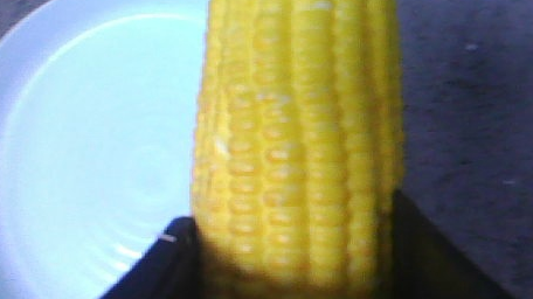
Input: For a student exercise: find the displacement, in the gripper frame, from the fingertips to the corn near [297, 172]. In m, please. Number only. Positive means right and up and forward.
Output: [-0.001, 0.023, -0.007]
Input: The plate near [69, 159] — how far ahead of the fingertips along the approach axis in m? Number only.
Output: 0.149
Input: Do you need to move left to be aligned with the plate near [69, 159]? (yes/no)
Output: yes
